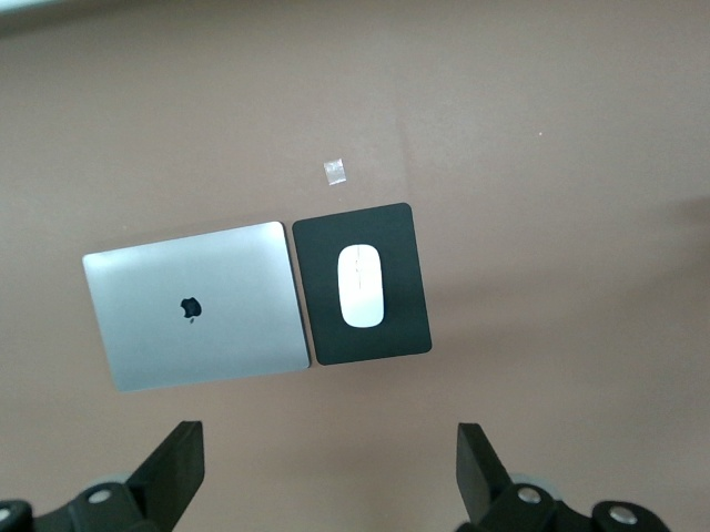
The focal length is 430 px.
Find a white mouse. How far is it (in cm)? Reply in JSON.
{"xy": [359, 286], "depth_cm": 57.4}
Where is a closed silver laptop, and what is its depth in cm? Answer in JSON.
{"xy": [193, 306], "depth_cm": 61.1}
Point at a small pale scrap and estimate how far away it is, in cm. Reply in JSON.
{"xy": [334, 170], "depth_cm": 56.9}
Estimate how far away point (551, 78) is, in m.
0.525
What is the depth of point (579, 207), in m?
0.544
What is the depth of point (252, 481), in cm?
65.3
